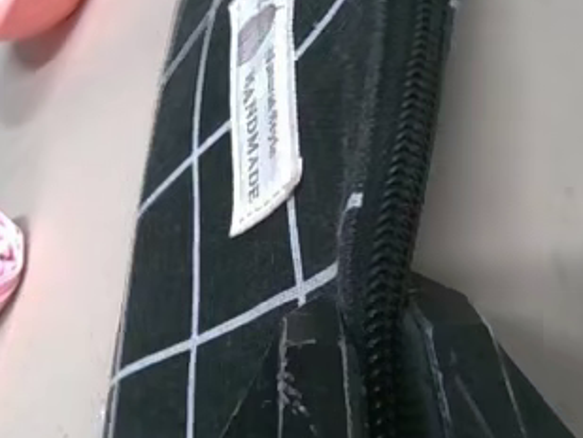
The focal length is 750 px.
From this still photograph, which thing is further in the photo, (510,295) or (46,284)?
(46,284)

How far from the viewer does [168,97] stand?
0.202 meters

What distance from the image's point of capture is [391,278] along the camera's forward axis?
3.46 inches

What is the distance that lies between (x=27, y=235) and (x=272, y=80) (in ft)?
0.689

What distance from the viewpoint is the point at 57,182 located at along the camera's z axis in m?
0.314

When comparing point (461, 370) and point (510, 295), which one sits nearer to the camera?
point (461, 370)

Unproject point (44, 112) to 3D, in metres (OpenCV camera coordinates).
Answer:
(-0.120, -0.052, 0.368)

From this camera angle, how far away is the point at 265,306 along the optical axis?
0.393 feet

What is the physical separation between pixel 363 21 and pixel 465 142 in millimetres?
26

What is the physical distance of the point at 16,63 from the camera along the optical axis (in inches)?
17.99

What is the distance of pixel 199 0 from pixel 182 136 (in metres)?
0.052

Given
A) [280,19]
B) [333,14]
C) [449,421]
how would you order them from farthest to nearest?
[280,19] → [333,14] → [449,421]

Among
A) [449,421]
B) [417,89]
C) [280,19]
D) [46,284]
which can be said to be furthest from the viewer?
[46,284]

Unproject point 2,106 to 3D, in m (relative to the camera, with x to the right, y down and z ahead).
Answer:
(-0.169, -0.066, 0.444)

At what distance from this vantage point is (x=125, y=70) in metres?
0.298

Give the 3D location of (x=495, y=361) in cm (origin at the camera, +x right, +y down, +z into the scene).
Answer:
(2.0, 1.4, 7.4)

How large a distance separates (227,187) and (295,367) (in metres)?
0.078

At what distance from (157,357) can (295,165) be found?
52 mm

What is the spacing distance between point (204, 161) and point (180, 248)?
0.019 meters

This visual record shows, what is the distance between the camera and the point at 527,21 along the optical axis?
0.414 feet

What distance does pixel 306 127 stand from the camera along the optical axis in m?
0.126

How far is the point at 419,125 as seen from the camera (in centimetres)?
10.3

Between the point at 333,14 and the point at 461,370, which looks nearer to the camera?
the point at 461,370
